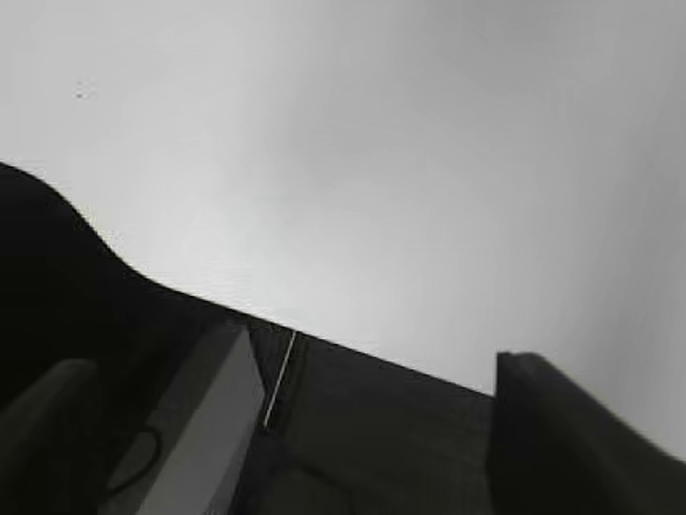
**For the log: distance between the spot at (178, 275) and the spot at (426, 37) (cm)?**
12 centimetres

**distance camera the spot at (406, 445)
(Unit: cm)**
91 centimetres

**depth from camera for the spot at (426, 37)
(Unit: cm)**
25 centimetres

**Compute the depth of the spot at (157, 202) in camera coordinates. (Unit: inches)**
11 inches

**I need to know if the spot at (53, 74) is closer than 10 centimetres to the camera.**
No

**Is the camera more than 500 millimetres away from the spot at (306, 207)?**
No

